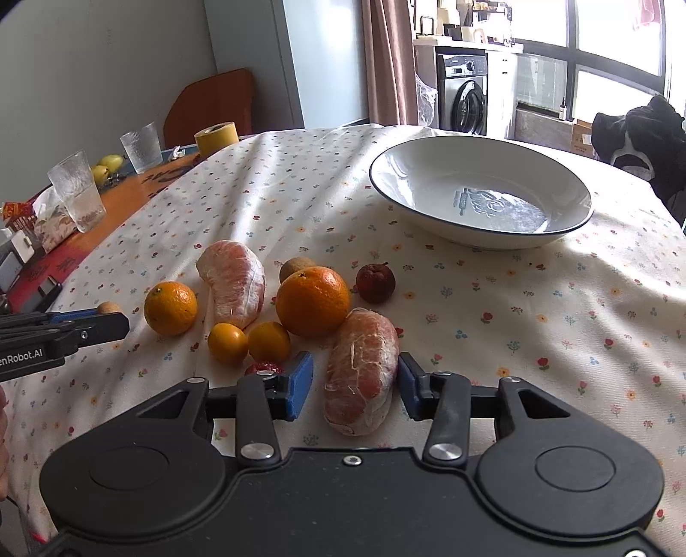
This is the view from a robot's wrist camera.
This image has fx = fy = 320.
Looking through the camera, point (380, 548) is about 3.4cm away.
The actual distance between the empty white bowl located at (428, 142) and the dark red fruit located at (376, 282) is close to 21.2cm.
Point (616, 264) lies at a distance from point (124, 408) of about 37.9cm.
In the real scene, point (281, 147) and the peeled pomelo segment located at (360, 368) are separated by 44.1cm, point to point.
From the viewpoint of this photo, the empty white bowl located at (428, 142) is 32.3cm away.
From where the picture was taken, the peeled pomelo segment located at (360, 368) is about 14.7cm away.
